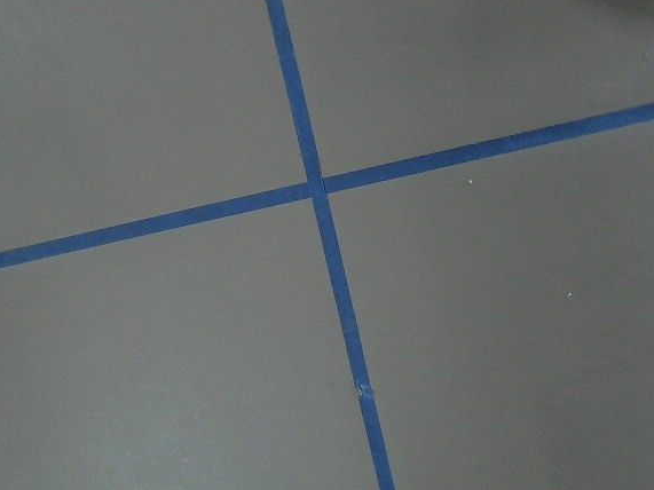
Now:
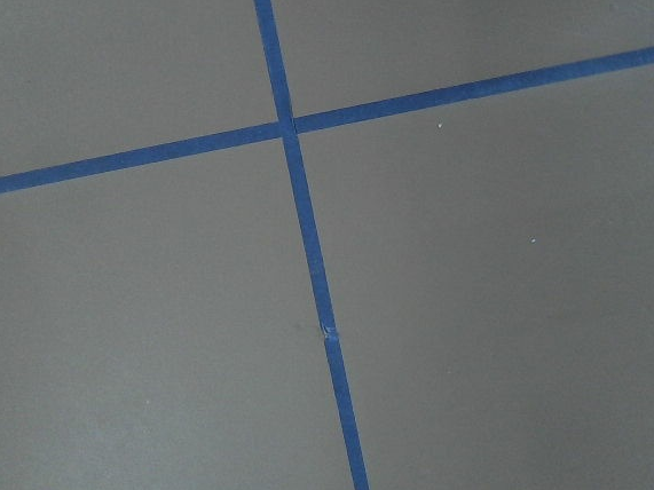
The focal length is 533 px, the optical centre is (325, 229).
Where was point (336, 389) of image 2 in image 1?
[372, 446]
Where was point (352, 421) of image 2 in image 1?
[389, 478]
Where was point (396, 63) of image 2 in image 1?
[425, 121]
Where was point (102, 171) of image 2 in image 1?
[135, 236]
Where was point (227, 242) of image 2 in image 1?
[259, 302]
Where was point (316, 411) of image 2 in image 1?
[352, 468]
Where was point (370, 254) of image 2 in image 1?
[403, 311]
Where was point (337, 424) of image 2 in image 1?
[374, 480]
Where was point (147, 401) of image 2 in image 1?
[183, 460]
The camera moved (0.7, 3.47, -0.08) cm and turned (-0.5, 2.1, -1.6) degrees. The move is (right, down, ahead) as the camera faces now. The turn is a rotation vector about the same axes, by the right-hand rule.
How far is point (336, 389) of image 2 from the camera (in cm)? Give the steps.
In image 1: (372, 446)
Lens distortion: small
With the camera's turn undone = (372, 446) rotated by (0.5, -2.1, 1.6) degrees = (346, 441)
Disparity in y = 441 - 389 = 52 px
Pixels from centre = 441 - 229 = 212 px
Depth = (focal length · move down - pixels from centre · move ahead) / disparity = (533 · 3.47 - 212 · (-0.08)) / 52 = (1849.51 - (-16.96)) / 52 = 1866.47 / 52 = 35.9 cm
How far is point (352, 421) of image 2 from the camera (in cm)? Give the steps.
In image 1: (389, 478)
Lens distortion: small
With the camera's turn undone = (389, 478) rotated by (0.5, -2.1, 1.6) degrees = (362, 473)
Disparity in y = 473 - 421 = 52 px
Pixels from centre = 473 - 229 = 244 px
Depth = (focal length · move down - pixels from centre · move ahead) / disparity = (533 · 3.47 - 244 · (-0.08)) / 52 = (1849.51 - (-19.52)) / 52 = 1869.03 / 52 = 35.9 cm
